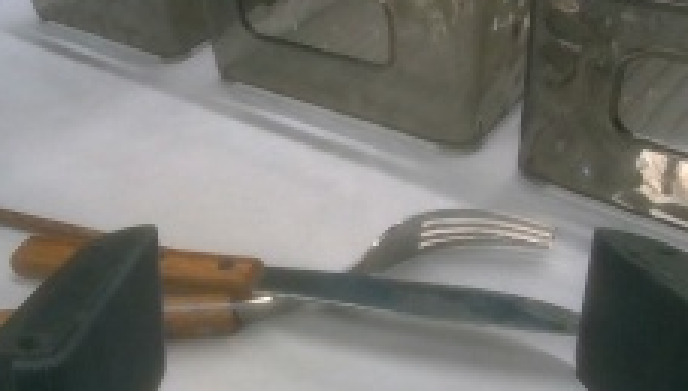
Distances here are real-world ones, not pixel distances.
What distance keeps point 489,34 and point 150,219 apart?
14.9 centimetres

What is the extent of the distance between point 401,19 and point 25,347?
21.2 centimetres

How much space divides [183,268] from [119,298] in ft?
0.46

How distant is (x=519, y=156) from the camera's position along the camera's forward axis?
0.26 m

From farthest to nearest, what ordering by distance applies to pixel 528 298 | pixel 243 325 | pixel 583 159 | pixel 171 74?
pixel 171 74 → pixel 583 159 → pixel 243 325 → pixel 528 298

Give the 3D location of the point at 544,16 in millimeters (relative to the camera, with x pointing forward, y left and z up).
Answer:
(216, -63, 57)

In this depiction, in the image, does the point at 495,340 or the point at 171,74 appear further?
the point at 171,74

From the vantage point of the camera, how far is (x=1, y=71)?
385 millimetres

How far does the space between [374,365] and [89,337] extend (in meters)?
0.14

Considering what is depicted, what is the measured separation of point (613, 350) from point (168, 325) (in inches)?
5.64

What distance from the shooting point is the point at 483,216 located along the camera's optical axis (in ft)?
0.75

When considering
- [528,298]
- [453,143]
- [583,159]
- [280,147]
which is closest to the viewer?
[528,298]

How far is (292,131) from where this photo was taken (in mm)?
301

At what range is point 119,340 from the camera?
0.07 meters

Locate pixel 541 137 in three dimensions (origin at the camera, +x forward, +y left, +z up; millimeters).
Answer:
(242, -70, 20)

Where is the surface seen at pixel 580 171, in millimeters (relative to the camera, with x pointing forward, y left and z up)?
(238, -83, 8)

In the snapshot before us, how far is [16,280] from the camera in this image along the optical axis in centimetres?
23.9

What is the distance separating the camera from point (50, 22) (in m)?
0.44

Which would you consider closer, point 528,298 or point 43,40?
point 528,298

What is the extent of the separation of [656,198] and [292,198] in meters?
0.13

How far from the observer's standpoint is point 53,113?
0.34 meters

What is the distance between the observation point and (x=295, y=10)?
0.28 m

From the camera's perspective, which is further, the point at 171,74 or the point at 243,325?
the point at 171,74
